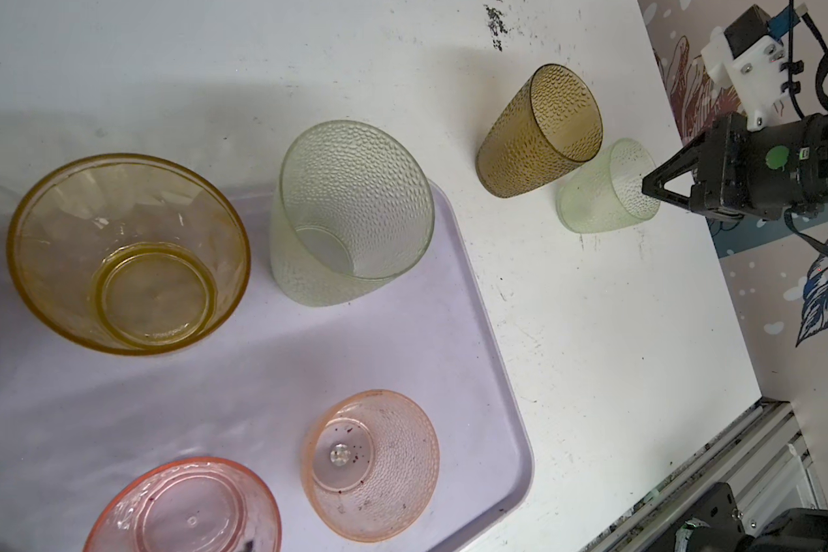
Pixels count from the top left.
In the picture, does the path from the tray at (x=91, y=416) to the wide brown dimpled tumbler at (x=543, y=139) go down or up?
Up.
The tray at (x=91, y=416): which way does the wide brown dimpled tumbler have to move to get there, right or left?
Left.
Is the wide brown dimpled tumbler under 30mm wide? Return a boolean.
False
